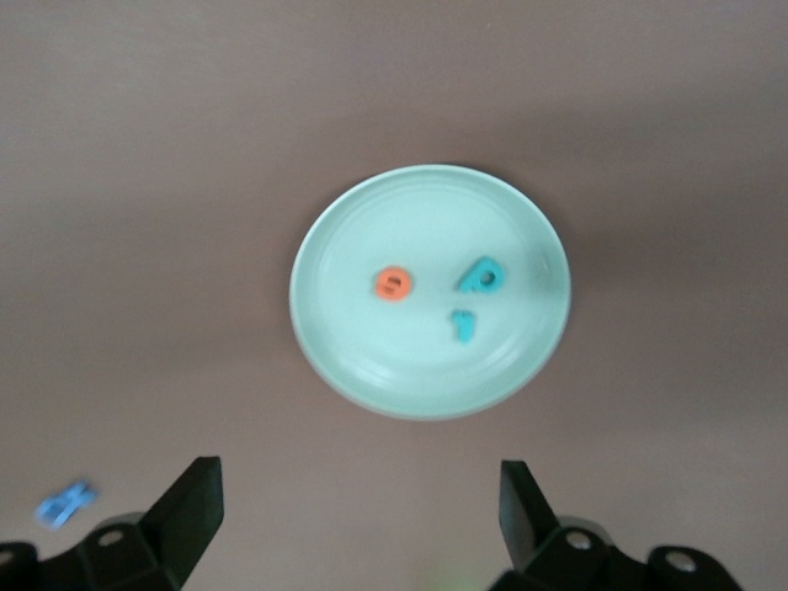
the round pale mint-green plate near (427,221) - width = 19.8 cm
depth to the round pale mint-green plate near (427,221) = 33.6 cm
